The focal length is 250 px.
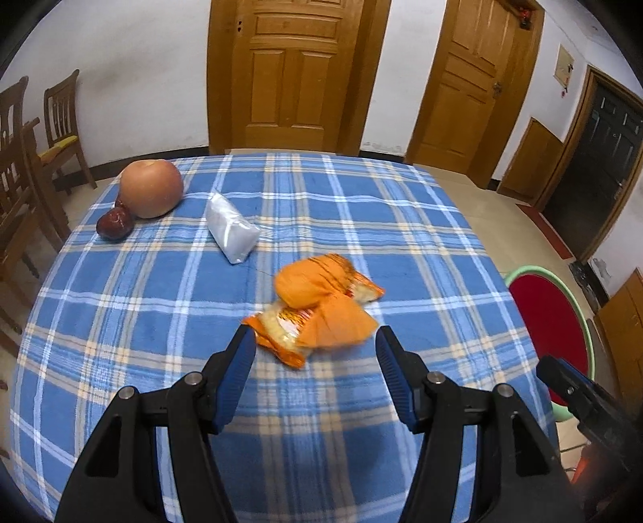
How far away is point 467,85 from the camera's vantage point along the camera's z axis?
1267mm

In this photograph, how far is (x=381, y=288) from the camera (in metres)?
0.201

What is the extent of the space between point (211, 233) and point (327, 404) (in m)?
0.172

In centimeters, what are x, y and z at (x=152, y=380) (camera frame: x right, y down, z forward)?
(-11.3, 7.7, 12.7)

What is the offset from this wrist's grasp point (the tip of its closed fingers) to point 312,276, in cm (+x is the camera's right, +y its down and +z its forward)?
(-0.4, -2.8, 1.5)

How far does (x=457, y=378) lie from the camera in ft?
0.511

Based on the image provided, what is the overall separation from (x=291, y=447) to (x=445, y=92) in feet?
6.875

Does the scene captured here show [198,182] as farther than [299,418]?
Yes

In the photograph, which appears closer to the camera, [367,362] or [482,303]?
[367,362]

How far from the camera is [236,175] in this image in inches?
11.74

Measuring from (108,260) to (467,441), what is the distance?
1.156 feet

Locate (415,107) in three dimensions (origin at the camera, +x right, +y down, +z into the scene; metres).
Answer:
(0.627, -1.023, 1.269)

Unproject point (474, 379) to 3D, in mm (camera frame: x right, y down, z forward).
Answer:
(125, 91, 155)

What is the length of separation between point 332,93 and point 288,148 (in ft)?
1.671

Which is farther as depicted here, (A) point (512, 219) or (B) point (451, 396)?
(A) point (512, 219)

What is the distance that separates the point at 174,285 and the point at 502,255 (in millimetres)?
1620

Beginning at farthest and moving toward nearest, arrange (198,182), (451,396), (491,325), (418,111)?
(418,111), (198,182), (491,325), (451,396)

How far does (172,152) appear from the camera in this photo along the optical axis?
127.0cm

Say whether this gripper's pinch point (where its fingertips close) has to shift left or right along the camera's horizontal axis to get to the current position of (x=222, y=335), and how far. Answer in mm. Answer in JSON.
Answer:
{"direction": "left", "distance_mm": 67}

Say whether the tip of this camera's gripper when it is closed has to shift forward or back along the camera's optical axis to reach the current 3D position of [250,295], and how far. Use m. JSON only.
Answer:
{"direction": "forward", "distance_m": 0.054}

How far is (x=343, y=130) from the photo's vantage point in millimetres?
1498

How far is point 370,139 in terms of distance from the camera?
1.444 m

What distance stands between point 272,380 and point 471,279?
0.217 metres

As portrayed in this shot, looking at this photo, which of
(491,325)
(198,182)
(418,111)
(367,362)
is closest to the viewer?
(367,362)

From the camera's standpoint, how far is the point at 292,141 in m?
1.583

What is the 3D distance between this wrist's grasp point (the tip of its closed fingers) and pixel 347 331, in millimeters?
22

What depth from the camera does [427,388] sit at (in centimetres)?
7.0
